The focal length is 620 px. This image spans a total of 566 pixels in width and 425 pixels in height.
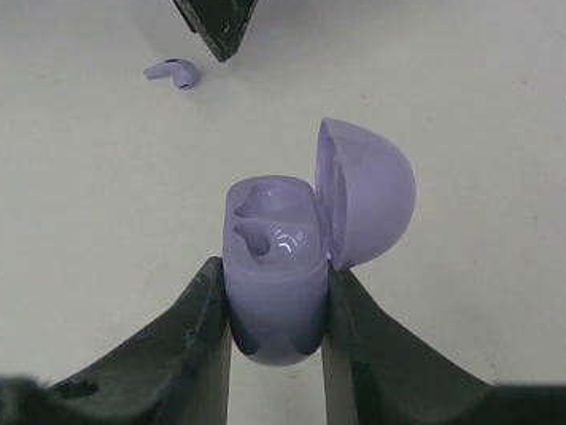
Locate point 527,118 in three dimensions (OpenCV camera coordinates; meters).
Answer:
(0.141, -0.054, 0.354)

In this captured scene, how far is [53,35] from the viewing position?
40.2 cm

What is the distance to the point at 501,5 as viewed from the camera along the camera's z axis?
409mm

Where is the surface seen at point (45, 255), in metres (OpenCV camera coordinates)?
(-0.119, 0.021, 0.310)

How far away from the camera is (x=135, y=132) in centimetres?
35.4

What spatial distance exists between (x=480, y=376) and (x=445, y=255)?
2.40 inches

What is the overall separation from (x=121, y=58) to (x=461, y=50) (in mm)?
214

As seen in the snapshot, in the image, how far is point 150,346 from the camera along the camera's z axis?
93mm

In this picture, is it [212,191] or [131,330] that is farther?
[212,191]

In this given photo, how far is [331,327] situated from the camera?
124mm

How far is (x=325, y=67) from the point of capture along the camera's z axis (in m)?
0.379

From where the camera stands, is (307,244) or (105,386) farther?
(307,244)

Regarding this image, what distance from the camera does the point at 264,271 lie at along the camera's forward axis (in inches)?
4.53

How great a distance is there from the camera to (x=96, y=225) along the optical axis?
320 mm

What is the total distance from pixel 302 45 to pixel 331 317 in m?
0.296

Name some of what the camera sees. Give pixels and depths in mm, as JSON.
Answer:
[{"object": "earbud", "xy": [175, 74], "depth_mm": 375}, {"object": "lavender charging case", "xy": [280, 268], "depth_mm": 117}]

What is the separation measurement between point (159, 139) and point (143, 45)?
0.081 m

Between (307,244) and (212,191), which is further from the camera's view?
(212,191)
